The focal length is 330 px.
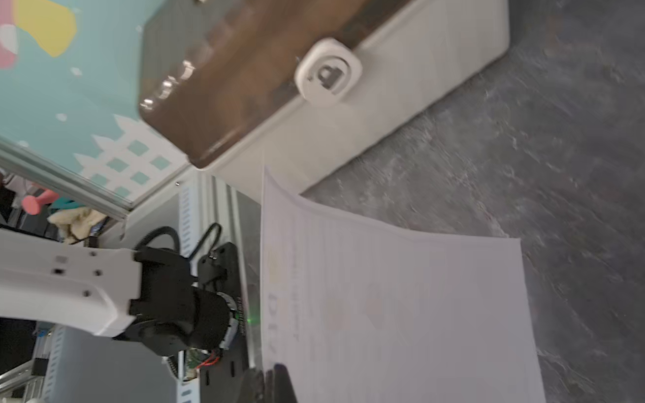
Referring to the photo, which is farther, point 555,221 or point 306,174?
point 306,174

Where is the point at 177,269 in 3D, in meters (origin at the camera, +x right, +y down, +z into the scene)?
(-0.149, 0.065, 0.315)

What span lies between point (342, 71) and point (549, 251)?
0.680 feet

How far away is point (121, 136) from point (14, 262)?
0.36 metres

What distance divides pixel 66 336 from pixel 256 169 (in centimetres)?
55.7

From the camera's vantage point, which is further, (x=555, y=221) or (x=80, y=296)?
(x=555, y=221)

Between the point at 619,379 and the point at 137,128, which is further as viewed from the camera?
the point at 137,128

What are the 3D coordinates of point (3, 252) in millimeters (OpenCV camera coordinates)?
(-235, 35, 205)

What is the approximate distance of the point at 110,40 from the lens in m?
0.40

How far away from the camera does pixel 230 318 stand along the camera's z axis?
1.246 ft

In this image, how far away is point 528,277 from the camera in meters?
0.29

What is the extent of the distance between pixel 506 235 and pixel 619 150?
96 mm

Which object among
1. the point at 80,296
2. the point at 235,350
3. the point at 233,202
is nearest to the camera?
the point at 80,296

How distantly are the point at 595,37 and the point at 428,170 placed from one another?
169 mm

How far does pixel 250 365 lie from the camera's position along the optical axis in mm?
365

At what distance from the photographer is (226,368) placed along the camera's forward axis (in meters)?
0.37

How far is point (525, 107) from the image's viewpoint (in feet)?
1.13

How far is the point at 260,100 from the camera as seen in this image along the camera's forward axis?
291 mm

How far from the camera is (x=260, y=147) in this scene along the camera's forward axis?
1.082 ft

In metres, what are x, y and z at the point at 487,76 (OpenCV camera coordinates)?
(0.162, -0.118, 0.374)

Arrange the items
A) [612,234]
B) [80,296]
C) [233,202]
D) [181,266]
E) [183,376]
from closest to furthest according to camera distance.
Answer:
1. [80,296]
2. [612,234]
3. [181,266]
4. [183,376]
5. [233,202]

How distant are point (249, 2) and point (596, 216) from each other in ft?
0.98

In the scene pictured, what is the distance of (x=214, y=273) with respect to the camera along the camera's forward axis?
0.43 meters
